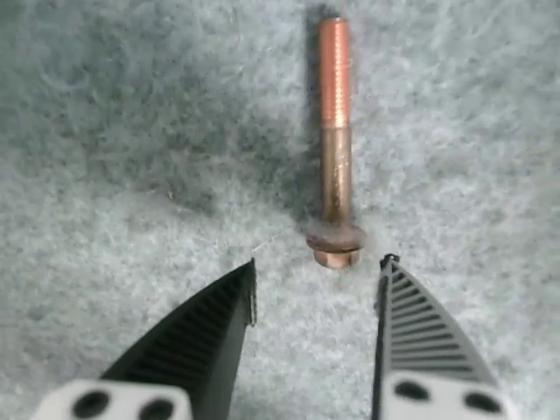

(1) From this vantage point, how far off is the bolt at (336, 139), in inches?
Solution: 4.8
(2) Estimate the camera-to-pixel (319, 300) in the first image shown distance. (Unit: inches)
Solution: 6.0
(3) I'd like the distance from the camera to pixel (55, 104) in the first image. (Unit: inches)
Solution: 5.0
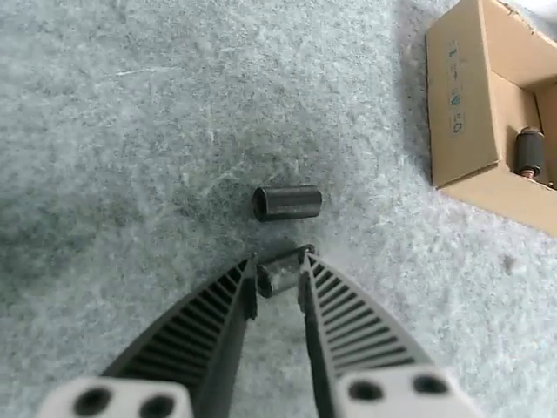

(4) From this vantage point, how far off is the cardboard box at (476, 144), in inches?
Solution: 10.1
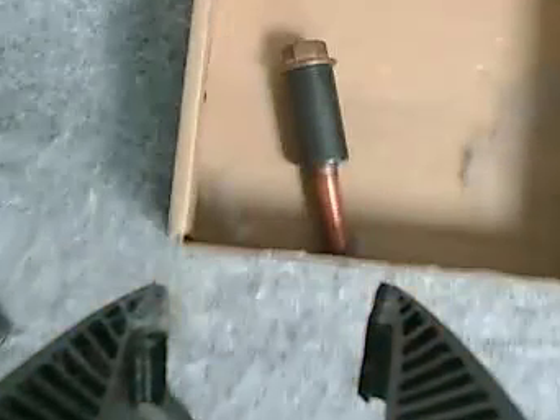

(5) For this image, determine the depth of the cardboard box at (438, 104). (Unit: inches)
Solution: 10.8
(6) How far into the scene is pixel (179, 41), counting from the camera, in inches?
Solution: 10.5
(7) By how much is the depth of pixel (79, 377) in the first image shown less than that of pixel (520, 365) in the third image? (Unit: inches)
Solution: 3.7
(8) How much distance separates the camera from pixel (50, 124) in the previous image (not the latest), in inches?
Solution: 6.9
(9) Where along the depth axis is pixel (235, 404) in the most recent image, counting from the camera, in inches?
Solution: 10.2
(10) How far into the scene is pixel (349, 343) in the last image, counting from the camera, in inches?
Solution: 10.5
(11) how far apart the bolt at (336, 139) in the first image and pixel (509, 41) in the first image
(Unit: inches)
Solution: 2.2
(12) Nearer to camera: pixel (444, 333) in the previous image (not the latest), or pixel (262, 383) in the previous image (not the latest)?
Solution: pixel (262, 383) in the previous image (not the latest)
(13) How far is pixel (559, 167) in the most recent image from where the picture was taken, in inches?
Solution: 10.9
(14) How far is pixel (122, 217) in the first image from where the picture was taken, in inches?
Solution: 5.6
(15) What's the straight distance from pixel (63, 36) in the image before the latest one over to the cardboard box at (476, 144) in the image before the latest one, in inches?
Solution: 9.7
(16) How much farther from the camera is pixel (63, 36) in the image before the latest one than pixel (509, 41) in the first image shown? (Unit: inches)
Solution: 3.1
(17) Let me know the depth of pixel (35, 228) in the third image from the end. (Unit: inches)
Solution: 5.8
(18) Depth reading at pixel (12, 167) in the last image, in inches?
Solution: 10.1
